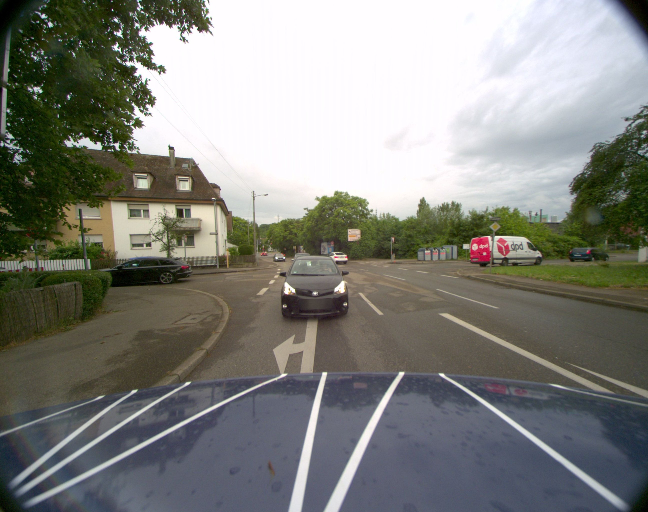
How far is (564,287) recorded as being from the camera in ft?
29.2

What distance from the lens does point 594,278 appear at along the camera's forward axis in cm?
960

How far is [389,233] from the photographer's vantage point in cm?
4227

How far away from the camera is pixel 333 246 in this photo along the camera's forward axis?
43.6 metres

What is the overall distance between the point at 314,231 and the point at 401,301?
33.1 meters

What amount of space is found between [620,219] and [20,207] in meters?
20.2

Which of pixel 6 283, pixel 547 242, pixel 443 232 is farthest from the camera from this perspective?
pixel 443 232

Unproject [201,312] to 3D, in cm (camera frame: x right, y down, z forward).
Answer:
(-352, 152, 649)

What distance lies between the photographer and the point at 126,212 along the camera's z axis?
20989 mm

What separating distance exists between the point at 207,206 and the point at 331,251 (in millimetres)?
25940

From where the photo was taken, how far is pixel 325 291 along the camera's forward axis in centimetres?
515

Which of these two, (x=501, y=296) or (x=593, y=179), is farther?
(x=593, y=179)

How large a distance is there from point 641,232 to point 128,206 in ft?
110

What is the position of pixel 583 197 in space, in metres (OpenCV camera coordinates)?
(12.85, -3.05, 11.33)

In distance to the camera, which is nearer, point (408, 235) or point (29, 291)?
point (29, 291)

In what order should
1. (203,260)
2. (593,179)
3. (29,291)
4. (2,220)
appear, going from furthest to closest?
(203,260)
(593,179)
(2,220)
(29,291)

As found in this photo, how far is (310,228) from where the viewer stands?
3906cm

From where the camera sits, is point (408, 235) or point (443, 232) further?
point (443, 232)

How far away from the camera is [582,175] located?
11.8 meters

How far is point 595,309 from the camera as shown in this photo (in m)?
6.58

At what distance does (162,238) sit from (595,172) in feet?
94.0

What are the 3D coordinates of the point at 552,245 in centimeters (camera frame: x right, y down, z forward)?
(3332, -186, 3333)

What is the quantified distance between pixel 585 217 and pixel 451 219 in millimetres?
23117
